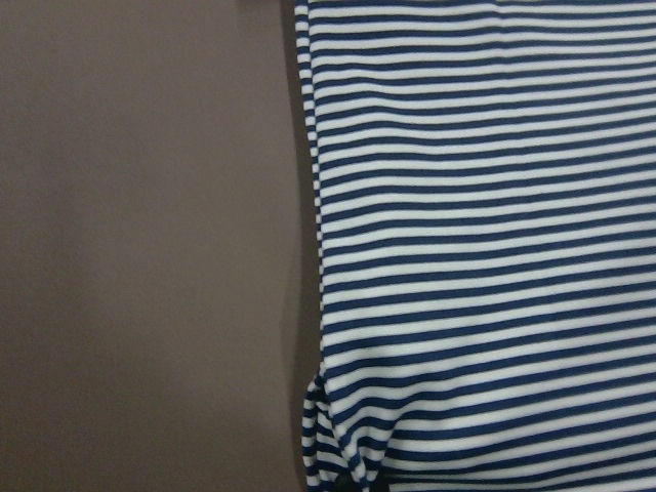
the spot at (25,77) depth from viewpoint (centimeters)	18.0
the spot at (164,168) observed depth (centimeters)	17.9
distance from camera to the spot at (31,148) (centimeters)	17.6
